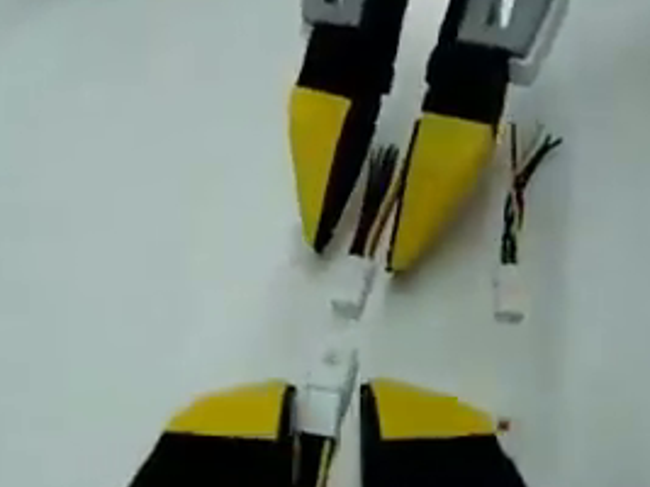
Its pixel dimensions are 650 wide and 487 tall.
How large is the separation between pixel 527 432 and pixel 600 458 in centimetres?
2.3

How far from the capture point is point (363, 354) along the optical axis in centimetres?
15.1

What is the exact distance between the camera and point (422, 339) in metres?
0.152

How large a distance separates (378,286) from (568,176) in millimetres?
90

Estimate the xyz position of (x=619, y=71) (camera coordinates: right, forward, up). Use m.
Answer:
(0.159, 0.231, 0.085)

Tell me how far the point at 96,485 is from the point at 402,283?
116 millimetres

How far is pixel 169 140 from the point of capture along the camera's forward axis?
0.241m

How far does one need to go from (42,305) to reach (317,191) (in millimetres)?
117

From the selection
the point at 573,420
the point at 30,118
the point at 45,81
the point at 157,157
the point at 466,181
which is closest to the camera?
the point at 573,420

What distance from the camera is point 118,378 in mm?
154

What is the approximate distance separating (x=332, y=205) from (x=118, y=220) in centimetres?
10.0

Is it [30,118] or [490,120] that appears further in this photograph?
[30,118]

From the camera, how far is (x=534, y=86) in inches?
9.12

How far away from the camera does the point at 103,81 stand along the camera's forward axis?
0.979ft

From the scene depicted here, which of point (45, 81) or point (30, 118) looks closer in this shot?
point (30, 118)

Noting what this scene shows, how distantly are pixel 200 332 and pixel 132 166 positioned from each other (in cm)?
10.5

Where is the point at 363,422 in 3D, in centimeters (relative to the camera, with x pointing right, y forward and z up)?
(0.8, 10.2, -3.8)

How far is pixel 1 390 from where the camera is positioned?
152 mm

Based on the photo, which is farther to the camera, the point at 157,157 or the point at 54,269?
the point at 157,157

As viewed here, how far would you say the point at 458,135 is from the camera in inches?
5.64

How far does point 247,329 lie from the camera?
0.533 ft

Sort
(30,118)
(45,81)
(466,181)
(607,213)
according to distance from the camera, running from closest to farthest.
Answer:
(466,181)
(607,213)
(30,118)
(45,81)

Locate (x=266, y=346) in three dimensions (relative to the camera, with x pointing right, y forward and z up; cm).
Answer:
(-1.8, 15.8, -3.3)
